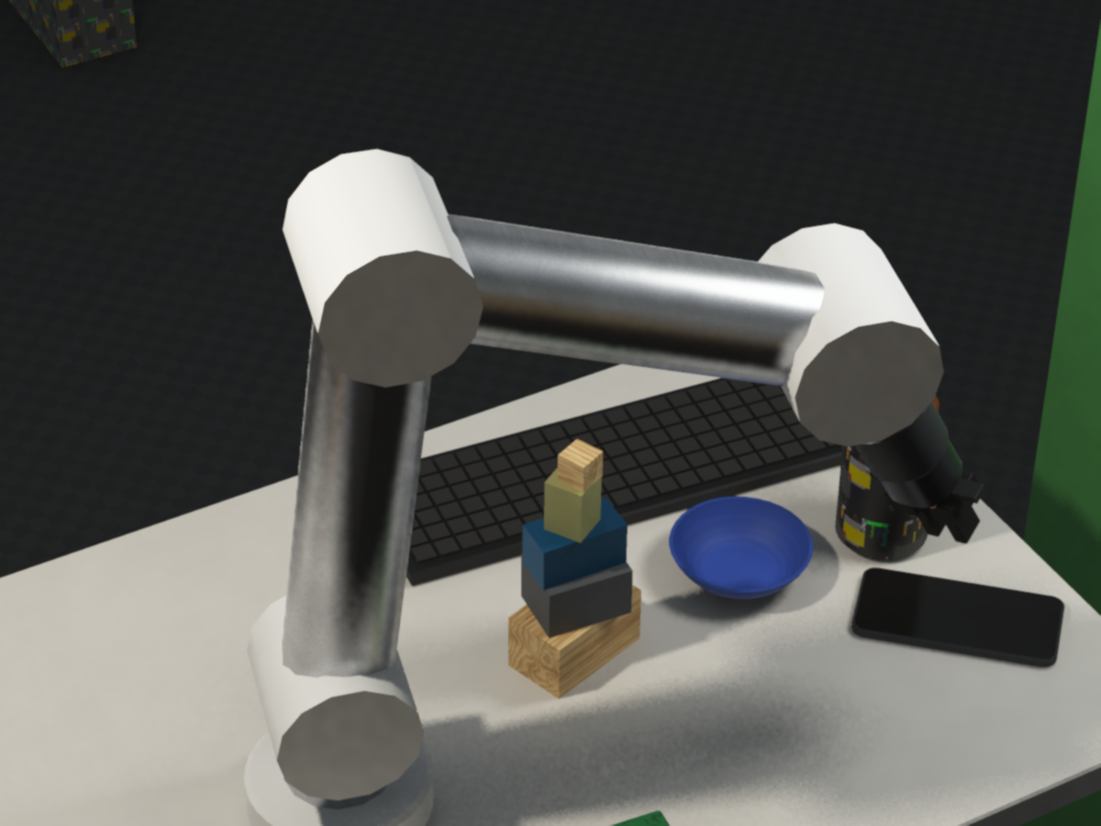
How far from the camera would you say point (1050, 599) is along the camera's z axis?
89.13 inches

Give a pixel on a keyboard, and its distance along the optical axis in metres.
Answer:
(640, 468), 2.372 metres

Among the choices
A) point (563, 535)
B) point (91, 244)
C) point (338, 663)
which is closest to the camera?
point (338, 663)

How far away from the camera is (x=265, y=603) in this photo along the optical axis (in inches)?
89.16

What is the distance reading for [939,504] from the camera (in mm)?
2041

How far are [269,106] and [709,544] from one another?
7.204 ft

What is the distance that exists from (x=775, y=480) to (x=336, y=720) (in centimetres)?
54.2

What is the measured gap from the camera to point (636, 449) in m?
2.39

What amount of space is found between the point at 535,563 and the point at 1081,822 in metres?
1.10

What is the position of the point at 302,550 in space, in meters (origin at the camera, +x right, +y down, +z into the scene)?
(-0.163, 0.090, 1.926)

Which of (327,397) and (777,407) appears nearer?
(327,397)

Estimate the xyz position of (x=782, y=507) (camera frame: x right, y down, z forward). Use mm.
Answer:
(183, 75, 2311)

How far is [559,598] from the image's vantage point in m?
2.15

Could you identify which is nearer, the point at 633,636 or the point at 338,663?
the point at 338,663

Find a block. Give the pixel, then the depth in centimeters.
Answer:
[572,555], 213.5 centimeters

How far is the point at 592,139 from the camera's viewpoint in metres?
4.31

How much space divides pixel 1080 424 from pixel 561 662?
83.1 cm

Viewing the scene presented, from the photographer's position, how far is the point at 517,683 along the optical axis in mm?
2199

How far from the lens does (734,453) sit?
7.823 feet
